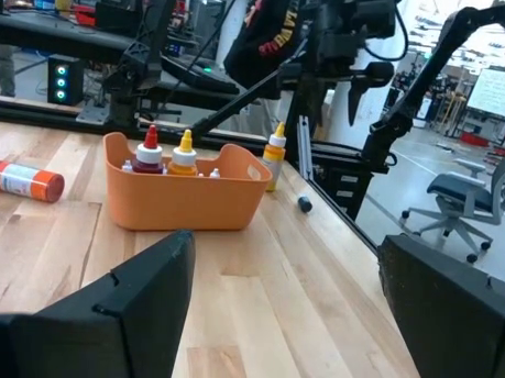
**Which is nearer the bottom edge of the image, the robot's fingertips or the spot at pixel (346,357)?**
The spot at pixel (346,357).

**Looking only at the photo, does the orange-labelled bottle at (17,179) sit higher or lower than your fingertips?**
Higher.

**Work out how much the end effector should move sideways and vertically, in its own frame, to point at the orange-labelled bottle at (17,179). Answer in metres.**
Left by 0.30 m, down by 0.09 m.

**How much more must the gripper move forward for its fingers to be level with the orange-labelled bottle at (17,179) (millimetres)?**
305 mm.

